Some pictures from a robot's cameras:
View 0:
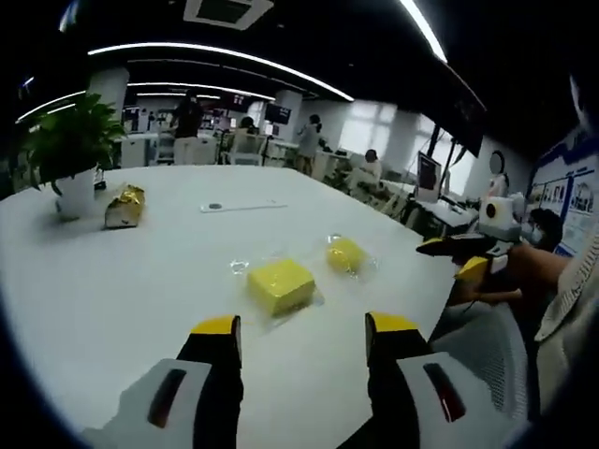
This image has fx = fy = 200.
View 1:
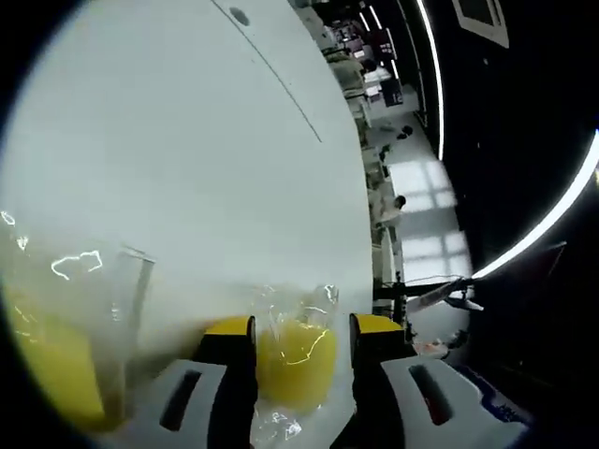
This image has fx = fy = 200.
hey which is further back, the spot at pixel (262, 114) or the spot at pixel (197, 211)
spot at pixel (262, 114)
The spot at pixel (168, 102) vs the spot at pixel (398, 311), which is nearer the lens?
spot at pixel (168, 102)
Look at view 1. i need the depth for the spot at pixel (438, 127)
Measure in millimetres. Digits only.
4167
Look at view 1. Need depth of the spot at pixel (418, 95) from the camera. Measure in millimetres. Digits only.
4504
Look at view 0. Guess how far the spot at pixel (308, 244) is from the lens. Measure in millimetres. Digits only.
485
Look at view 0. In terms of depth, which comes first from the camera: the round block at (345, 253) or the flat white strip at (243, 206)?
round block
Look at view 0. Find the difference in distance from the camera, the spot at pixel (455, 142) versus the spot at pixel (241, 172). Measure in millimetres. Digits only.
347
